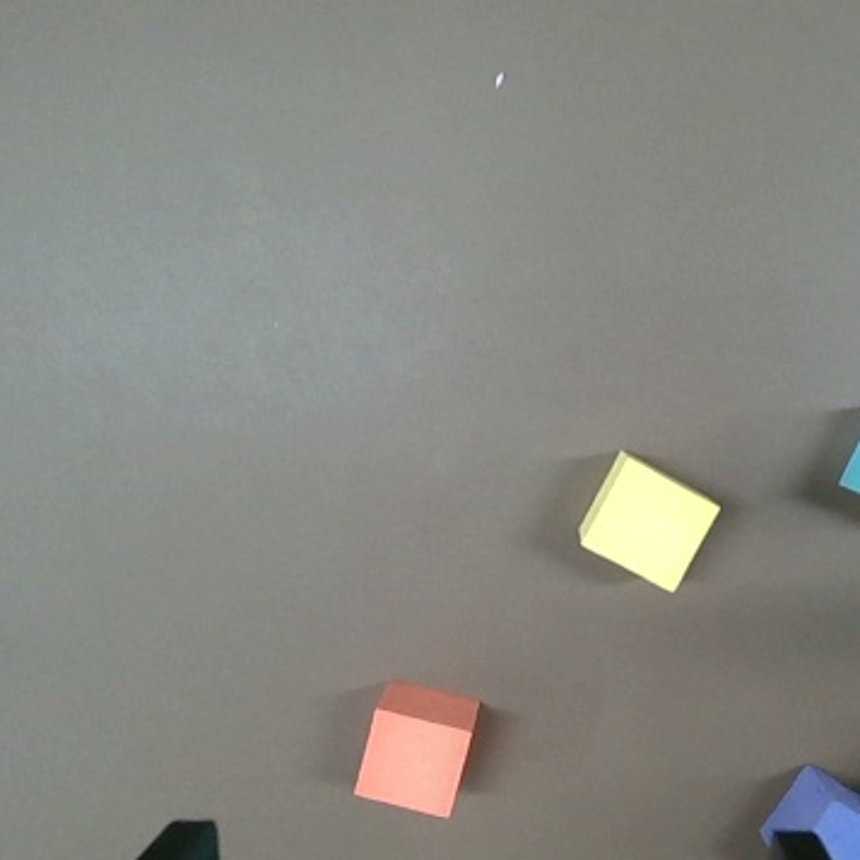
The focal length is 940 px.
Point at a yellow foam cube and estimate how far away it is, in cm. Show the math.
Position in the image: (646, 521)
Endpoints: (598, 496), (696, 548)
Span in the image = sqrt((696 - 598)**2 + (548 - 496)**2) = 111 px
Real span ~ 6.7 cm
Depth = focal length * real span / span in the image = 940 * 6.7 / 111 = 56.7 cm
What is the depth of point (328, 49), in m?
0.572
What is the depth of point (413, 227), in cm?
58.9
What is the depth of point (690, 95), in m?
0.579
